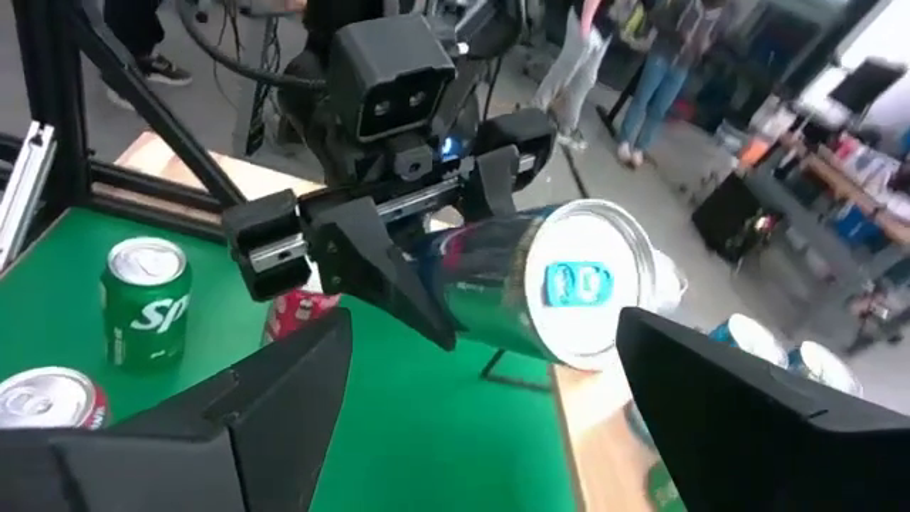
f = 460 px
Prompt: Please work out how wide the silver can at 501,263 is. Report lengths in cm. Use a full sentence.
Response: The estimated width of the silver can at 501,263 is 4.8 cm.

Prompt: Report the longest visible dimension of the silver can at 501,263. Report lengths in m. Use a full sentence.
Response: Tip to tip, the silver can at 501,263 measures about 0.077 m.

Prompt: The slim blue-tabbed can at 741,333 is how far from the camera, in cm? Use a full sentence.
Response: The range from the camera to the slim blue-tabbed can at 741,333 is 35.7 cm.

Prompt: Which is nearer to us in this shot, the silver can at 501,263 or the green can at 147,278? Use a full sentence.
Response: Looking at the silver can at 501,263 and the green can at 147,278, the camera sits closer to the silver can.

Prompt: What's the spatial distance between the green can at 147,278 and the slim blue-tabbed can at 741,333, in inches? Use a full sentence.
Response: The distance of the green can at 147,278 from the slim blue-tabbed can at 741,333 is about 18.6 in.

